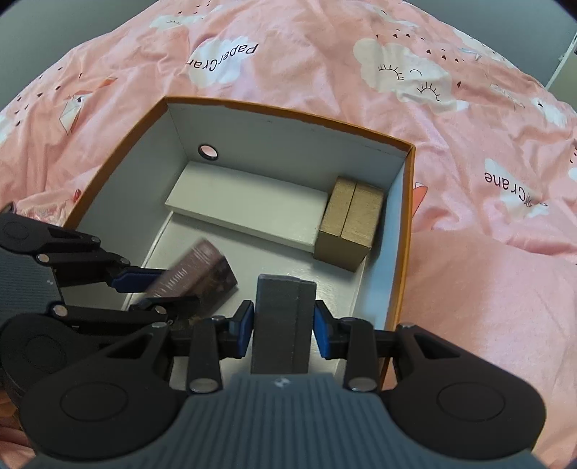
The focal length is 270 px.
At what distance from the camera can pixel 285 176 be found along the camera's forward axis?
0.825ft

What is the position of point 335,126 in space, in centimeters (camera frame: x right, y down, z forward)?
(3.8, -8.6, 18.4)

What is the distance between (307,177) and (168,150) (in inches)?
5.41

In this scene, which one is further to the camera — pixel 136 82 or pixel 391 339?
pixel 136 82

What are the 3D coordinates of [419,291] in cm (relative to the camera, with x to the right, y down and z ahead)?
(10.6, 3.7, 19.0)

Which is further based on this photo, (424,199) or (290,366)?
(424,199)

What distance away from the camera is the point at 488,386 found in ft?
0.152

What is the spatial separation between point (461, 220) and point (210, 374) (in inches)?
11.38

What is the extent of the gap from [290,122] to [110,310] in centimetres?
17.6

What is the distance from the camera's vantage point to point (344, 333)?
0.319 ft

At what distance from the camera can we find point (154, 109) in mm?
194

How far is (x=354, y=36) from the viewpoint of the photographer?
1.197 ft

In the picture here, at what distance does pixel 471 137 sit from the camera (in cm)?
32.8

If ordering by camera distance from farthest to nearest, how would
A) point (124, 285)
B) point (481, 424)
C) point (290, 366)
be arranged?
point (124, 285) > point (290, 366) > point (481, 424)

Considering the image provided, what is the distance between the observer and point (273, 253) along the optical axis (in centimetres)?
25.7

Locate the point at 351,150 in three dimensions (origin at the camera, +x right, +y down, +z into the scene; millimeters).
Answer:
(53, -72, 198)

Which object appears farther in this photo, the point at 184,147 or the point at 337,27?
the point at 337,27

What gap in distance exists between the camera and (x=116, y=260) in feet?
0.489

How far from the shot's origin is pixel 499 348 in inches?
4.87

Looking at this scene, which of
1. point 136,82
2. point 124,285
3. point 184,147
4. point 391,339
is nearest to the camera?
point 391,339

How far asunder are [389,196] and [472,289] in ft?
0.336

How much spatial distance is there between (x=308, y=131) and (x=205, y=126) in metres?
0.097

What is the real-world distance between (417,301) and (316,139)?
148mm
